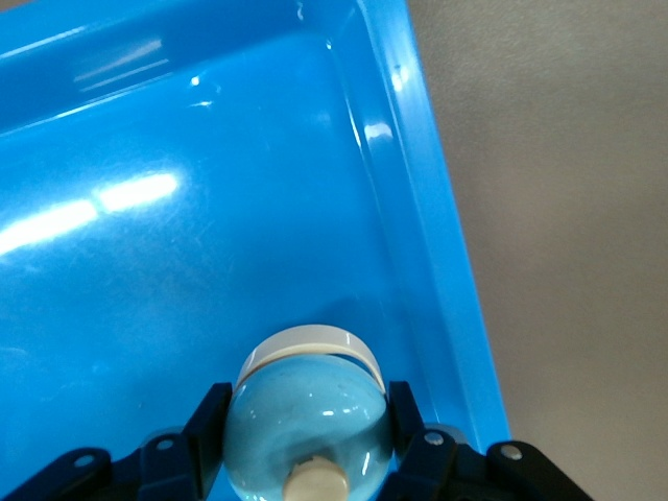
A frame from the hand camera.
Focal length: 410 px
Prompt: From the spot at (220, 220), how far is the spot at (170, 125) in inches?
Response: 1.7

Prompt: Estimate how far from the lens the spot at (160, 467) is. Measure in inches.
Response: 4.0

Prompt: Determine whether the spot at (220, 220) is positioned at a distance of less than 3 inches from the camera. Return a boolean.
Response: false

